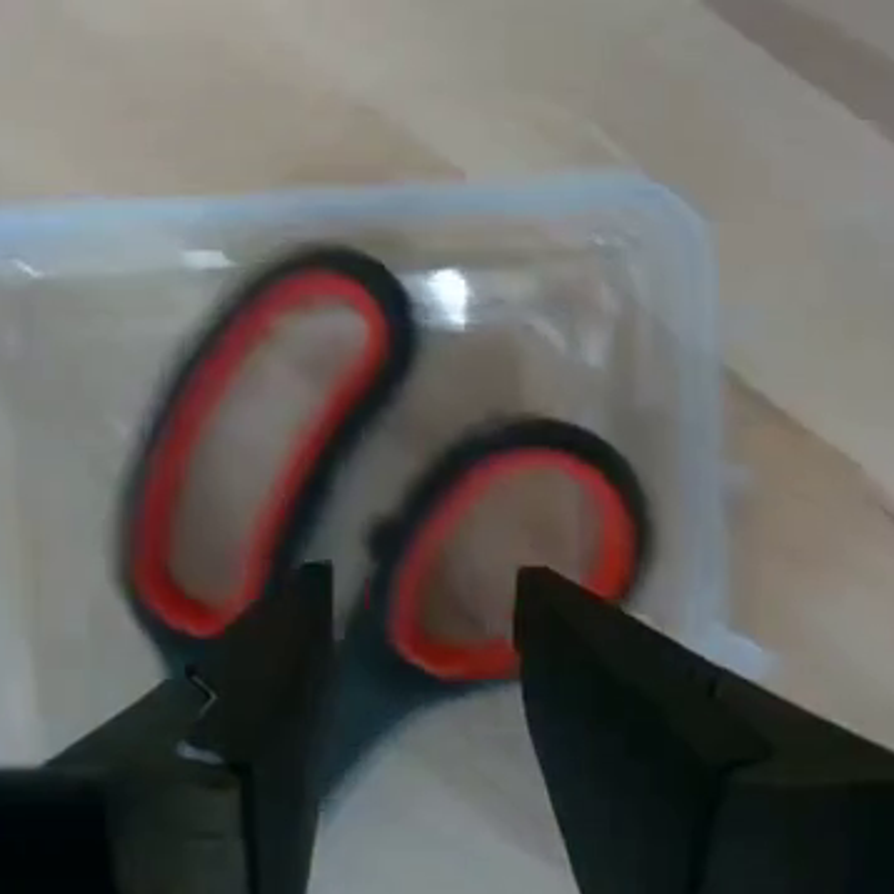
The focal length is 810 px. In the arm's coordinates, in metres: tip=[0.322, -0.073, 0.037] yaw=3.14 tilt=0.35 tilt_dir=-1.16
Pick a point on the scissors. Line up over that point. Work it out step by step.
Scissors: pixel (408, 670)
Spot straight below the gripper: (437, 562)
Gap right in the image ≈ -0.006 m
Gap up in the image ≈ -0.019 m
Image right, in the arm's axes = (cos(yaw), sin(yaw)) = (cos(3.14), sin(3.14)) = (-1.000, 0.002)
Image up, in the arm's axes = (-sin(yaw), cos(yaw)) = (-0.002, -1.000)
Move = gap right × image right + gap up × image up = -0.006 × (-1.000, 0.002) + (-0.019) × (-0.002, -1.000) = (0.006, 0.019) m
Target = tip + move = (0.322, -0.073) + (0.006, 0.019) = (0.328, -0.054) m
Length of the move = √(0.006² + 0.019²) = 0.01992 m
Lined up before the move (within 0.02 m)? 0.01992 < 0.02, so yes
